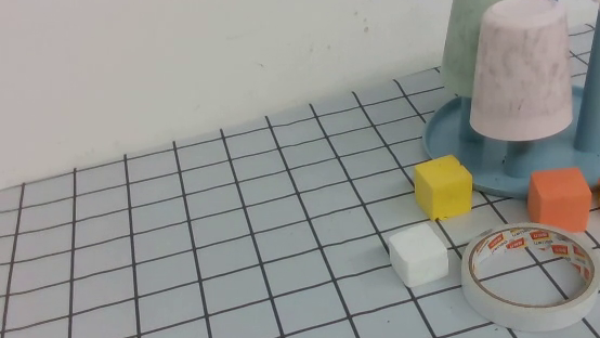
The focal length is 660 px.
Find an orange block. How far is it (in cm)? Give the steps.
Location: (559, 199)
Edge pixels: (527, 199), (590, 199)
Apparent size = 590 - 527 = 63 px
True size ≈ 4.5 cm
Depth = focal length × true size / apparent size = 660 × 4.5 / 63 = 47.1 cm
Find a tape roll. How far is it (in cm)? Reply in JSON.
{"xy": [521, 316], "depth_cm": 42.1}
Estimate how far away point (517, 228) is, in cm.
48.0
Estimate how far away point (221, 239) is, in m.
0.523
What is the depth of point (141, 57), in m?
0.585
